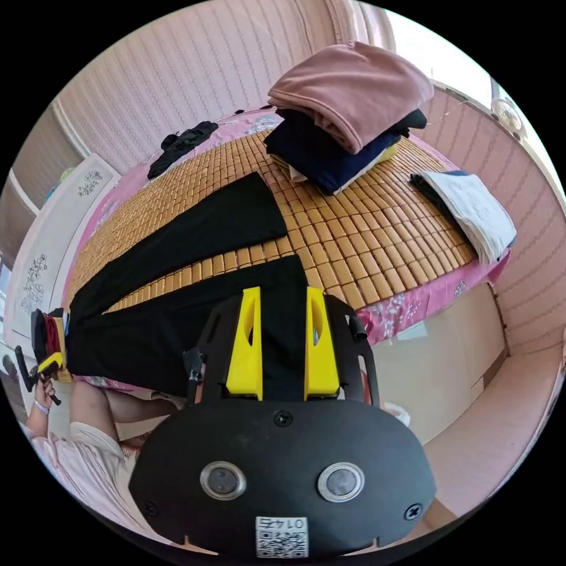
I'd like the distance from the camera to the point at [249, 184]. I need it in cm. No need to be exact. Spell it out.
Answer: thirty-six centimetres
I'd like the distance from the camera to the point at [154, 341]. I need it in cm. No need to be exact. Spell it out.
Answer: twenty-four centimetres
I'd like the distance from the camera to the point at [346, 161]. I need it in cm. No need to be exact. Spell it out.
Answer: twenty-four centimetres
I'd like the distance from the camera to the point at [346, 225]. I need it in cm. No need to be exact. Spell it out.
Answer: twenty-seven centimetres
